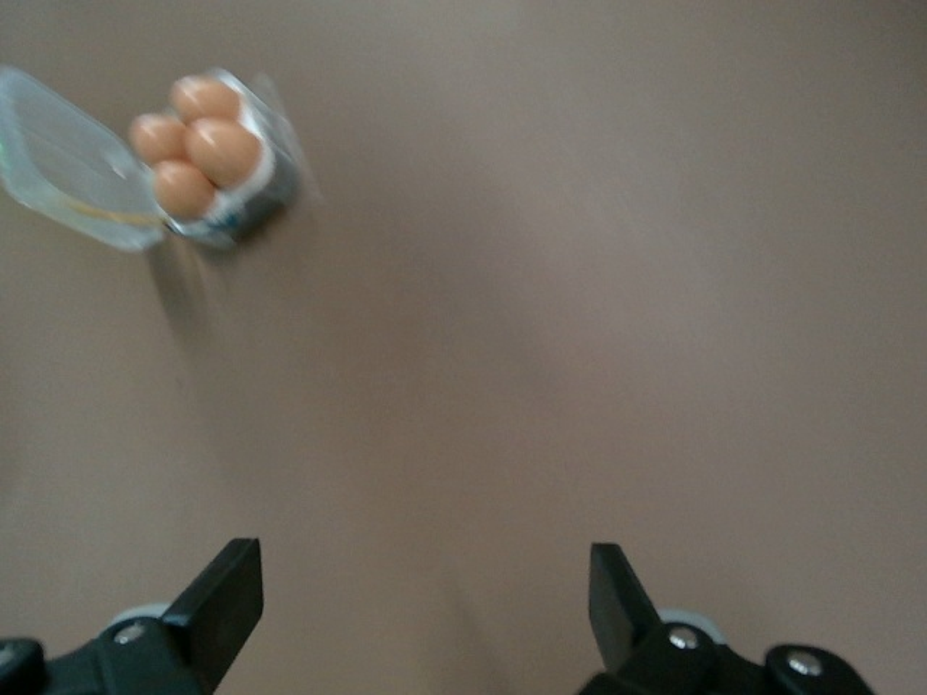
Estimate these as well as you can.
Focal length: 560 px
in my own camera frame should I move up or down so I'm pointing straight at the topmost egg up
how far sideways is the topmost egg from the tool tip 17.4 centimeters left
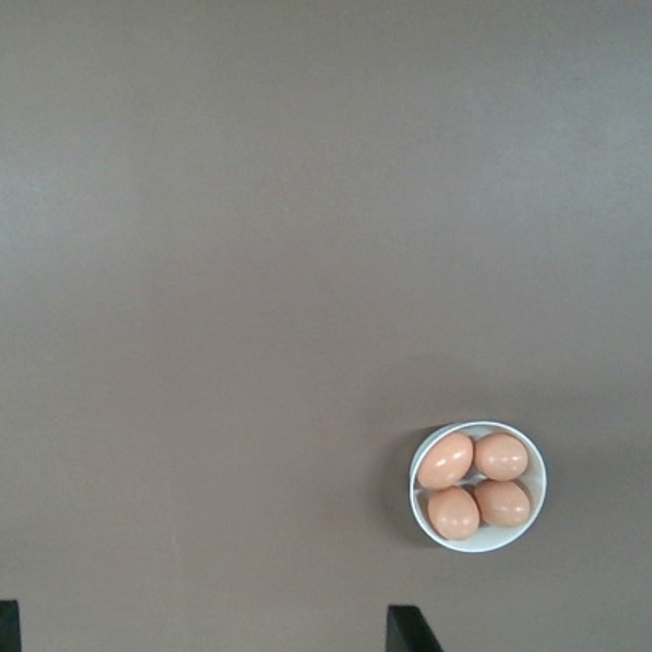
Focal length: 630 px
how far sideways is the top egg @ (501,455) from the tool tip 22.9 centimeters right
